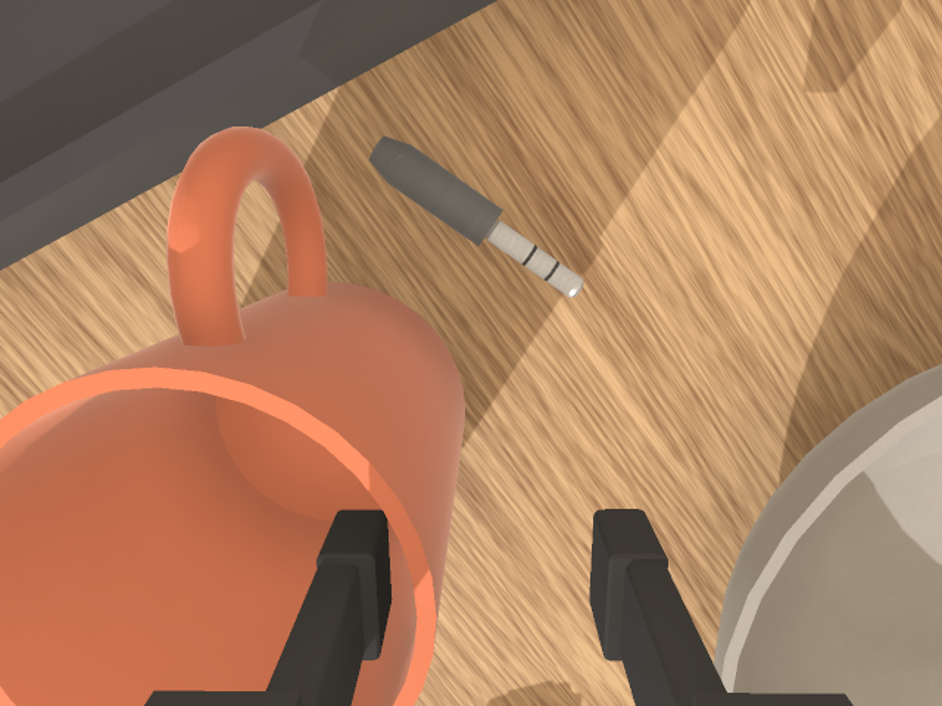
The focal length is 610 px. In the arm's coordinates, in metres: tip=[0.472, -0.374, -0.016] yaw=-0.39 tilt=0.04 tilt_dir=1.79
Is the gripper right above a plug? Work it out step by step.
Plug: at (464, 209)
Going straight down, the gripper lands at: (492, 413)
Error right in the picture ~ -0.008 m
Error up in the picture ~ 0.061 m
Picture right, in the arm's axes = (cos(yaw), sin(yaw)) = (cos(-0.39), sin(-0.39)) = (0.925, -0.380)
Picture up, in the arm's axes = (-sin(yaw), cos(yaw)) = (0.380, 0.925)
Move = error right * picture right + error up * picture up = -0.008 * (0.925, -0.380) + 0.061 * (0.380, 0.925) = (0.016, 0.059) m
Target = tip + move = (0.472, -0.374) + (0.016, 0.059) = (0.488, -0.315) m
Length of the move = sqrt(0.016**2 + 0.059**2) = 0.061 m
Lined up (within 0.02 m)? 0.061 >= 0.02, so no
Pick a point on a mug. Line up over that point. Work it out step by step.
Mug: at (220, 489)
Going straight down, the gripper lands at: (492, 413)
Error right in the picture ~ -0.079 m
Error up in the picture ~ -0.017 m
Picture right, in the arm's axes = (cos(yaw), sin(yaw)) = (cos(-0.39), sin(-0.39)) = (0.925, -0.380)
Picture up, in the arm's axes = (-sin(yaw), cos(yaw)) = (0.380, 0.925)
Move = error right * picture right + error up * picture up = -0.079 * (0.925, -0.380) + (-0.017) * (0.380, 0.925) = (-0.080, 0.014) m
Target = tip + move = (0.472, -0.374) + (-0.080, 0.014) = (0.392, -0.360) m
Length of the move = sqrt((-0.080)**2 + 0.014**2) = 0.081 m
Lined up before the move (within 0.02 m)? 0.081 >= 0.02, so no
